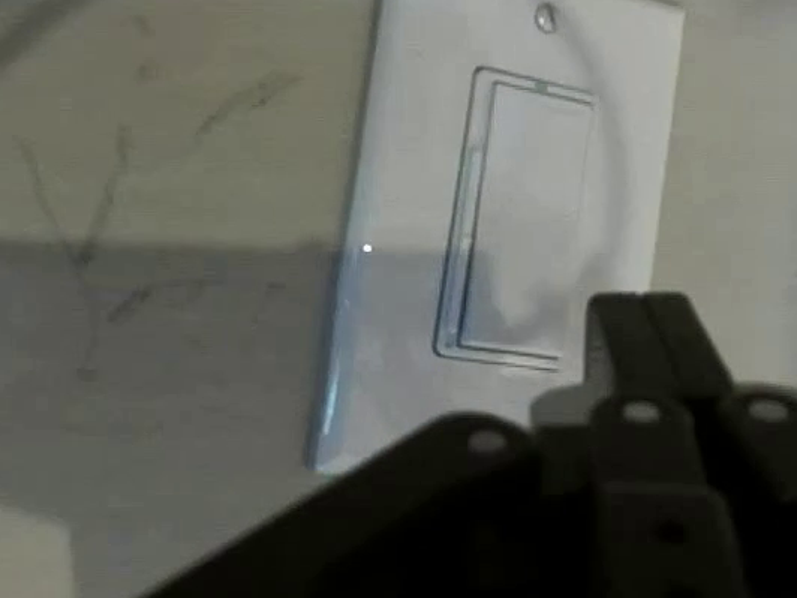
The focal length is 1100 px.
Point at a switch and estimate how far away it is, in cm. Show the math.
Location: (513, 257)
Opposite edges: (504, 362), (535, 81)
Apparent span = √((535 - 504)² + (362 - 81)²) = 283 px
True span ≈ 6.6 cm
Distance from the camera = focal length × true span / apparent span = 1100 × 6.6 / 283 = 25.7 cm
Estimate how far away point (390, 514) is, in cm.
10.7
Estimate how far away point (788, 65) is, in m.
0.294
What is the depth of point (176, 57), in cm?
22.8
